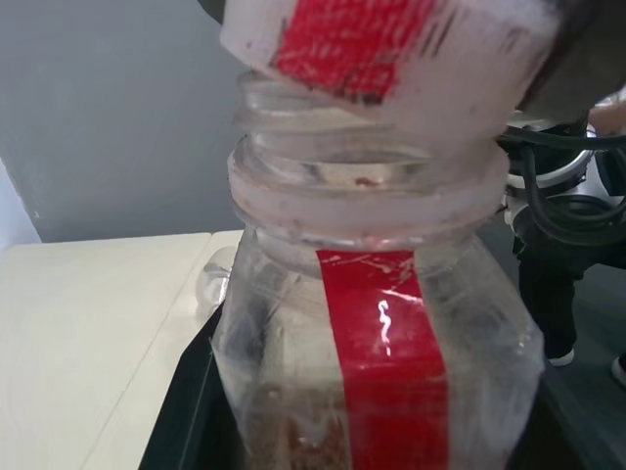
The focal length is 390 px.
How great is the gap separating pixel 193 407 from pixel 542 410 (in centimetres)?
5.7

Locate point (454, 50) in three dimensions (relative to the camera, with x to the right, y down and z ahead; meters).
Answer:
(0.033, -0.044, 0.090)

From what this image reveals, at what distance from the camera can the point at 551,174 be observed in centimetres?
24.8

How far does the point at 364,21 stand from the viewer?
0.279 ft

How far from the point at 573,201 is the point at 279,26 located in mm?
247

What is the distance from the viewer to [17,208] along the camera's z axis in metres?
0.753

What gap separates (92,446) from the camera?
1.039 ft

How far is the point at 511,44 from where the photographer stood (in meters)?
0.094

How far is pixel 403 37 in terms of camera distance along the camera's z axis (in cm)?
8.7

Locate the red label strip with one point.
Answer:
(386, 353)

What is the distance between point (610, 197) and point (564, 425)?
0.254 metres

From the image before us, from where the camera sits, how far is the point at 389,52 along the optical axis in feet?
0.291

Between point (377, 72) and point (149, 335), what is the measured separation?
0.419 m

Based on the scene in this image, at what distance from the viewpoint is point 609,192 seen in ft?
0.822

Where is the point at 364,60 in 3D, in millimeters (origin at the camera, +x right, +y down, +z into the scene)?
(12, -41, 90)
